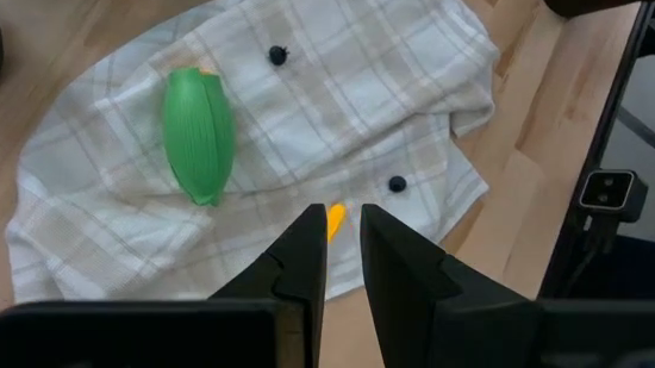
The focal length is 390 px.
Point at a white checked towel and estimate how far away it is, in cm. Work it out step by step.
Pixel: (348, 113)
Edge pixels: (15, 283), (486, 36)
Apparent span = sqrt((486 - 15)^2 + (283 - 36)^2) = 532 px
True span: about 41.6 cm
Depth = focal length * true span / apparent span = 390 * 41.6 / 532 = 30.5 cm
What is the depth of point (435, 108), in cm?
35.1
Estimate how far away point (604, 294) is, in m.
0.382
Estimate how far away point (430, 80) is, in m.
0.347
